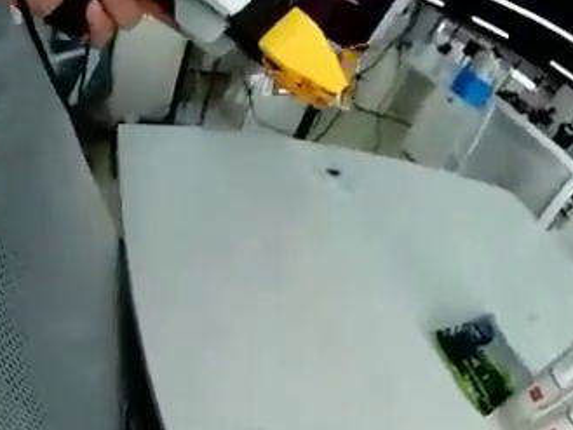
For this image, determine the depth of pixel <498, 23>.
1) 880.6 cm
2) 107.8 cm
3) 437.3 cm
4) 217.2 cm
3)
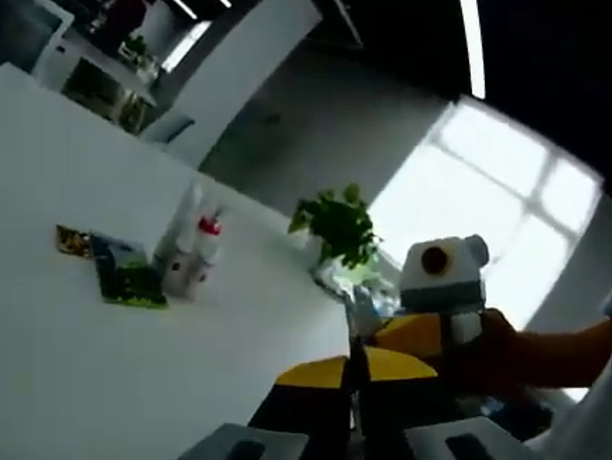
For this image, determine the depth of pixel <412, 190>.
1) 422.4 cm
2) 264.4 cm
2)
